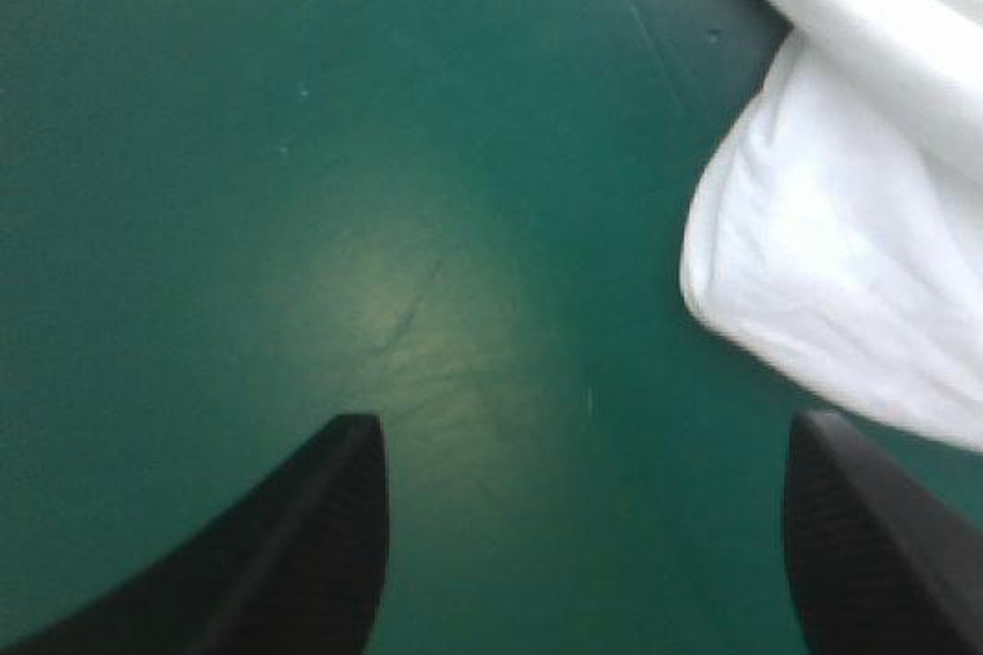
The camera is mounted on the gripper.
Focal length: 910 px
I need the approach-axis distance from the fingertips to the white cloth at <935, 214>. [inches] 2.3 in
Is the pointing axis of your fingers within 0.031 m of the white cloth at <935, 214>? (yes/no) no
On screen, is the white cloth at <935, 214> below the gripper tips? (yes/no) no
